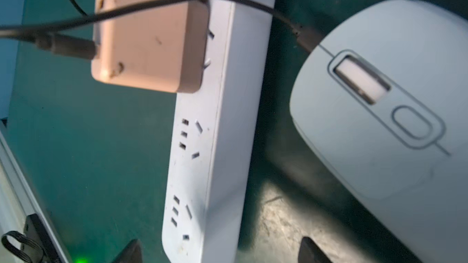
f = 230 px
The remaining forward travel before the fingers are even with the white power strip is 35 mm.
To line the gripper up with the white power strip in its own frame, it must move 46 mm up.
